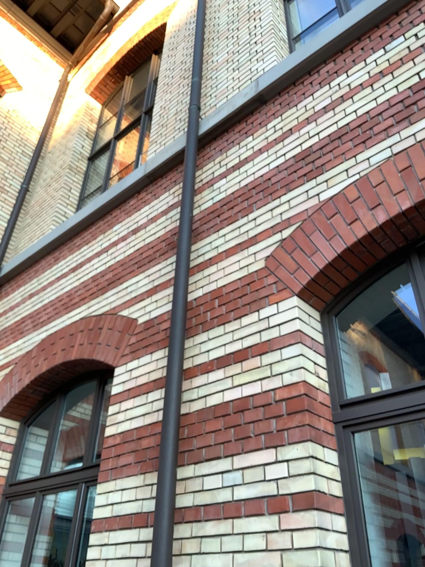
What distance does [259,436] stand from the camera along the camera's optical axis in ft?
7.60

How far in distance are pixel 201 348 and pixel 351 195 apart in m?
1.25

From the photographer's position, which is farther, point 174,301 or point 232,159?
point 232,159

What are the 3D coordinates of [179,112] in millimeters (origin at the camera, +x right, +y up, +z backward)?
(-328, 1673, -4820)

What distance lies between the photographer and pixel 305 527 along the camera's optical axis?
1.99 metres

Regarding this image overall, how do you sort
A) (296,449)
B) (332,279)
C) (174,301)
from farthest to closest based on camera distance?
1. (174,301)
2. (332,279)
3. (296,449)

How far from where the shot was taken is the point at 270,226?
2.96 meters

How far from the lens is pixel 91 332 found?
154 inches

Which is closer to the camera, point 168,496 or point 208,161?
point 168,496

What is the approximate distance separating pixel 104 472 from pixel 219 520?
1031mm

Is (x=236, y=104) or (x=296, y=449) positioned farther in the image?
(x=236, y=104)

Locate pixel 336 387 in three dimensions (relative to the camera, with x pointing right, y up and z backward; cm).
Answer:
(63, -56, -241)

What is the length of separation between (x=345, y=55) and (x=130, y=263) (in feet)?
7.32

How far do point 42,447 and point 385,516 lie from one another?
3.49 m

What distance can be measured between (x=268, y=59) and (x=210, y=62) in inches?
26.1

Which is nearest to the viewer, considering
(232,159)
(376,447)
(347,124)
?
(376,447)

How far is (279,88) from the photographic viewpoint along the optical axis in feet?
11.9

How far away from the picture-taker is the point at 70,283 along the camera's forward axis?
15.3ft

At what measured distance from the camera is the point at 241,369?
102 inches

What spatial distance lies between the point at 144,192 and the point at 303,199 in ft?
6.30

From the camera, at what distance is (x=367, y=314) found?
3016mm

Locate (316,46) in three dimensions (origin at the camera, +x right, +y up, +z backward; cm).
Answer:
(74, 164, -336)

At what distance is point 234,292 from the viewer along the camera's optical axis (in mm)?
2924
